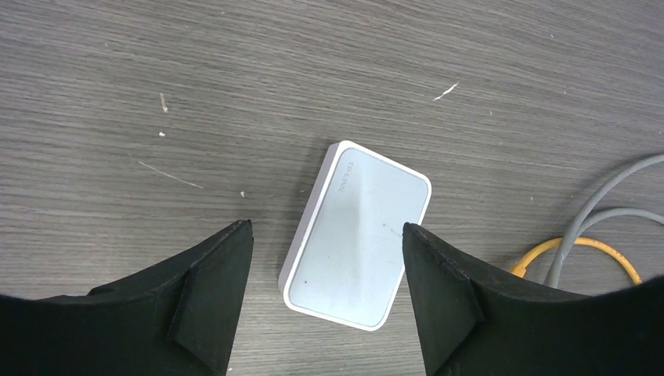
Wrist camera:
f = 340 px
the white box near (342,270) left-right offset = 0.4in right
